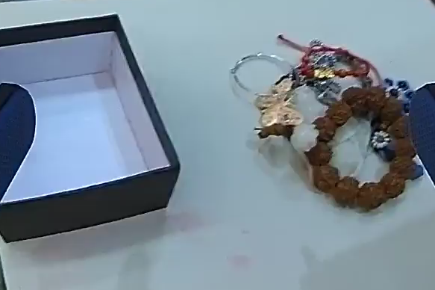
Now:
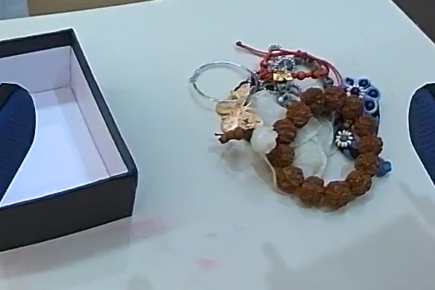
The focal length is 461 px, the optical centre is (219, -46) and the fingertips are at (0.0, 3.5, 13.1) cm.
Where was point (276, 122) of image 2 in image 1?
[316, 119]
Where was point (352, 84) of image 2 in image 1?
[391, 85]
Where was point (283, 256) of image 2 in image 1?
[316, 255]
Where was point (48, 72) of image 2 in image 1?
[88, 56]
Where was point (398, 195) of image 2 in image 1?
[429, 199]
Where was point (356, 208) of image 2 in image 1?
[388, 210]
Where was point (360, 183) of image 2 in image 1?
[394, 186]
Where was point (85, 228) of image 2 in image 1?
[120, 218]
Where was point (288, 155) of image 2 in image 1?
[326, 154]
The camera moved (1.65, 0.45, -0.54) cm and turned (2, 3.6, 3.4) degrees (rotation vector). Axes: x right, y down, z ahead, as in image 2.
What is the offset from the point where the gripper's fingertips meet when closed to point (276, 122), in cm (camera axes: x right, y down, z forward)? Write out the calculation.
Match in image 1: (316, 119)
Lens distortion: too large to triangulate
Estimated depth ~ 30.7 cm
Right of the camera ~ 3.9 cm
Down from the camera ~ 11.8 cm
From the fingertips = (right, down, depth) - fingertips = (3.9, 11.8, 30.7) - (0.0, 3.5, 13.1) = (3.9, 8.3, 17.6) cm
Between the fingers? no
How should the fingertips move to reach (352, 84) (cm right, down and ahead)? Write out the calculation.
Match in image 1: (391, 85)
Lens distortion: too large to triangulate
Estimated depth ~ 36.1 cm
Right of the camera ~ 11.0 cm
Down from the camera ~ 10.8 cm
From the fingertips = (right, down, depth) - fingertips = (11.0, 10.8, 36.1) - (0.0, 3.5, 13.1) = (11.0, 7.3, 23.0) cm
Between the fingers? no
